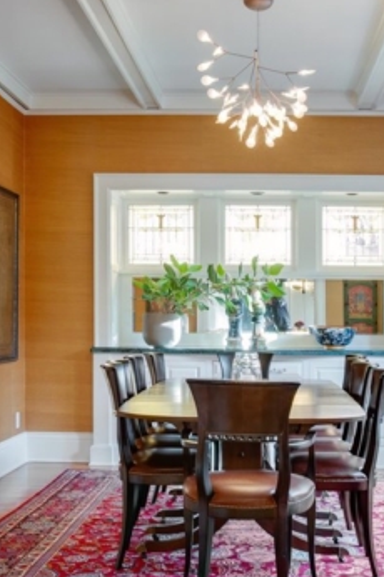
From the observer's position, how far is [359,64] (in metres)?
4.98

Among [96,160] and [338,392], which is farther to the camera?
[96,160]

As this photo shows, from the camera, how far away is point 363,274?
605 cm

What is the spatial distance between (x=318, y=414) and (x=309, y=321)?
3.06 metres

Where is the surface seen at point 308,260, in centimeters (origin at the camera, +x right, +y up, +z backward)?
(96, 23, -602)

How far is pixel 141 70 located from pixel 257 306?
69.8 inches

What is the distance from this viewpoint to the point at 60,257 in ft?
19.4

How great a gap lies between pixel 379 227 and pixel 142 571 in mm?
3785

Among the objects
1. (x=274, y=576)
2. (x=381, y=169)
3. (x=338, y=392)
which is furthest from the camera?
(x=381, y=169)

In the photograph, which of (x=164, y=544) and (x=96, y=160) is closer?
(x=164, y=544)

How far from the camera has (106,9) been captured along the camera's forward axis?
3972 mm

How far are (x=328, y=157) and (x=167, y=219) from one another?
1.44m

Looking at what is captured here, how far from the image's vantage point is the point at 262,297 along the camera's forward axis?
5692 millimetres

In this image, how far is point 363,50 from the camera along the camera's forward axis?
4.73 metres

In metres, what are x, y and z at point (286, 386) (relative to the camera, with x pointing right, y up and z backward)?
(0.34, -0.35, -2.63)

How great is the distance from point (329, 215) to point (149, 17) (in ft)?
8.21

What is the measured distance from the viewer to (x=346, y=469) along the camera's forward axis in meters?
3.27

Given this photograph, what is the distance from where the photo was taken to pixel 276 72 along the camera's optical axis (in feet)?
16.4

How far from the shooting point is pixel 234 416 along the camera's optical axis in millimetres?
2672

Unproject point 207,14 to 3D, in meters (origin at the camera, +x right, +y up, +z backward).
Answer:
(0.09, 1.56, -4.22)

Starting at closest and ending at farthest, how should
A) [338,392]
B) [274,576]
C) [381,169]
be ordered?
1. [274,576]
2. [338,392]
3. [381,169]

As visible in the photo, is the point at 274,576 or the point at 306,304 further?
the point at 306,304

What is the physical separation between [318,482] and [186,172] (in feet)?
10.6
